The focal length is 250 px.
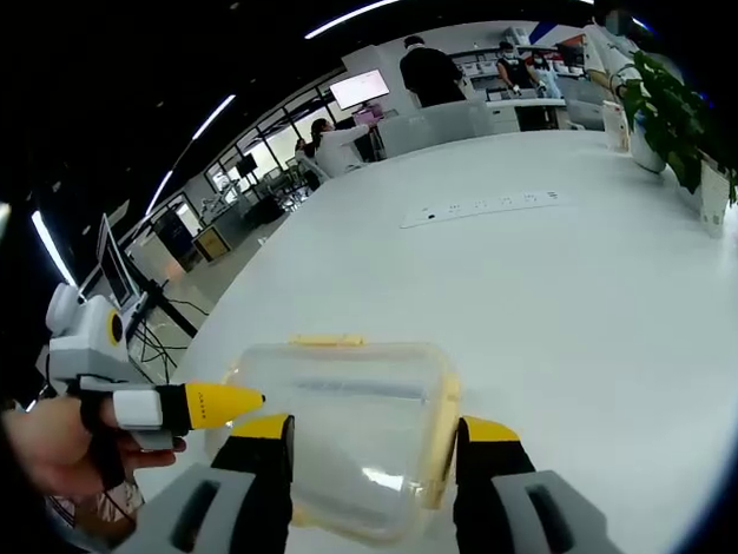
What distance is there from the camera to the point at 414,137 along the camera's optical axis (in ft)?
2.725

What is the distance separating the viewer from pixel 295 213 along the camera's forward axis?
0.810m

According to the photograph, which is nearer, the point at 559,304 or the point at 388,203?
the point at 559,304

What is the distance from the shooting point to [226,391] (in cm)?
11.0

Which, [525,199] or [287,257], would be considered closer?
[525,199]

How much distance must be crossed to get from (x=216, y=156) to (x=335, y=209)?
541.8 cm

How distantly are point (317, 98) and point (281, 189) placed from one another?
5.960 ft

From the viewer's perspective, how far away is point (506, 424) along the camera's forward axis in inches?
5.13

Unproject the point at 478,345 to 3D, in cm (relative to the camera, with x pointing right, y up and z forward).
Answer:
(9.2, -5.7, 19.0)

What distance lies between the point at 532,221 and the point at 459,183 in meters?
0.214

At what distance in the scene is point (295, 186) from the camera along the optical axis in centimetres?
398.3

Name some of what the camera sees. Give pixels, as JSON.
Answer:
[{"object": "yellow side latch", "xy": [442, 439]}, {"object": "container", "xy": [348, 426]}]

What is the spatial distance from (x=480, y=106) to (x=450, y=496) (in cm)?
101.6

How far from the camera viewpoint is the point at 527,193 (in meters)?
0.331

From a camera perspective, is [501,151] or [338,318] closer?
[338,318]

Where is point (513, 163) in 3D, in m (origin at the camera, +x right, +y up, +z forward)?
(0.316, 0.259, 0.442)

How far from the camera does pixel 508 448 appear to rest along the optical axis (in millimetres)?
63

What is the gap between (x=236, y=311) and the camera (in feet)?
1.449
